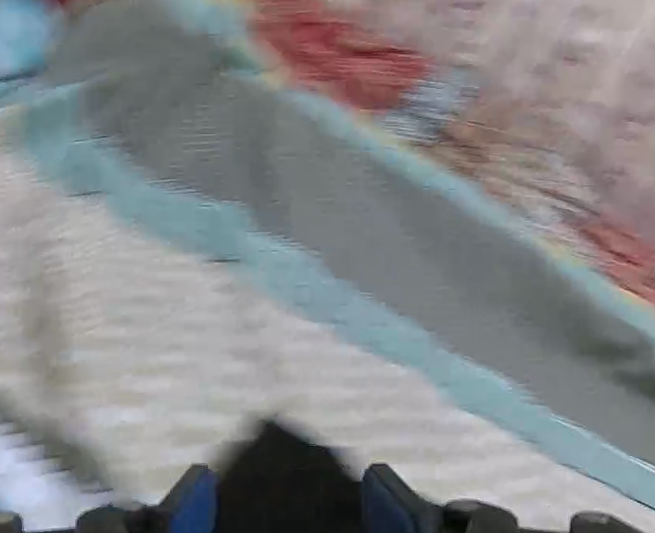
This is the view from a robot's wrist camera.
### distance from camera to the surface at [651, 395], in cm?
70.1

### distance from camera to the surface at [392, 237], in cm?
67.7

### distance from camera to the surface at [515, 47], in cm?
125.2

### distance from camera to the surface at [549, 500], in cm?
44.0

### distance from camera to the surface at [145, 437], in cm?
29.2

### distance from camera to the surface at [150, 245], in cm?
48.0

